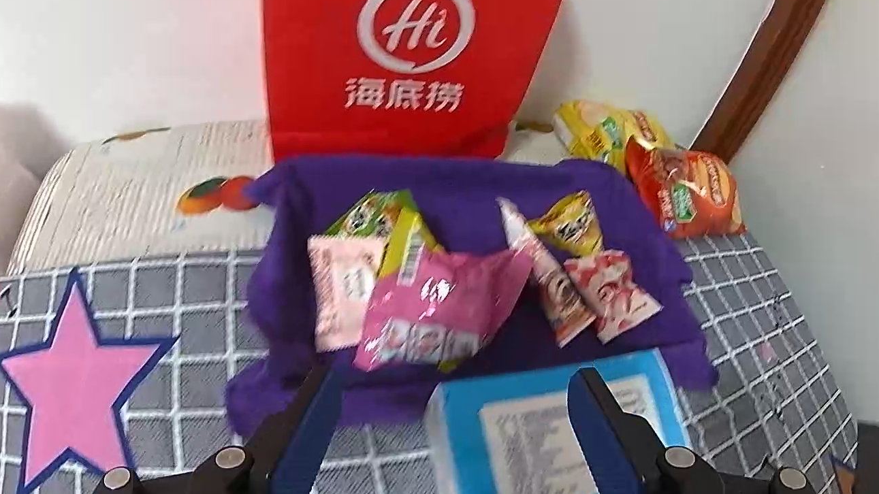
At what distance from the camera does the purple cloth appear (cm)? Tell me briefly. Somewhere near 32.4 cm.
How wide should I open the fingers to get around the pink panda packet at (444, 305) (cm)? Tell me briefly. Something like 9.6 cm.
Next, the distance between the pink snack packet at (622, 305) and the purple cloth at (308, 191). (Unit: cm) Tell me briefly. Roughly 27.7 cm in a straight line.
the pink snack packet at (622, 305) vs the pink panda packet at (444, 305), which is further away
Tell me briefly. The pink snack packet is more distant.
